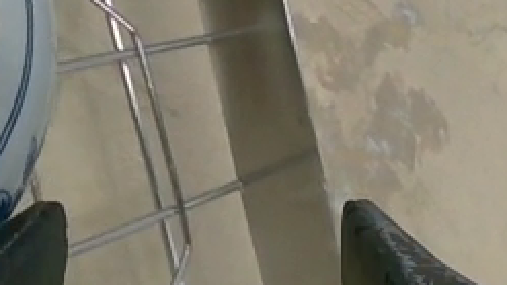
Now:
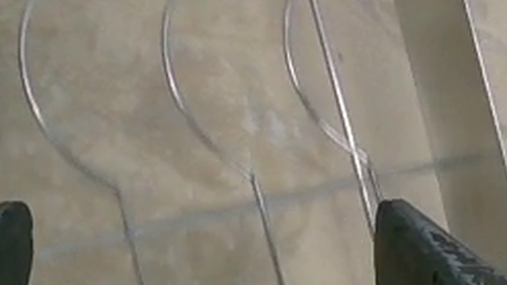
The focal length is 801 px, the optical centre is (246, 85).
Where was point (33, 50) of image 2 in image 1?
out of view
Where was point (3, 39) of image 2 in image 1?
out of view
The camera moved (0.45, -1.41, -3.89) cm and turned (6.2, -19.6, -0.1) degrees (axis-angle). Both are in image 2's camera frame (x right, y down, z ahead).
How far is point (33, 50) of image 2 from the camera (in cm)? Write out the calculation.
In image 1: out of view, so can't triangulate
Estimated depth ≈ 24.5 cm
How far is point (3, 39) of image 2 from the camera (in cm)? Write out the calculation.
In image 1: out of view, so can't triangulate
Estimated depth ≈ 24.1 cm
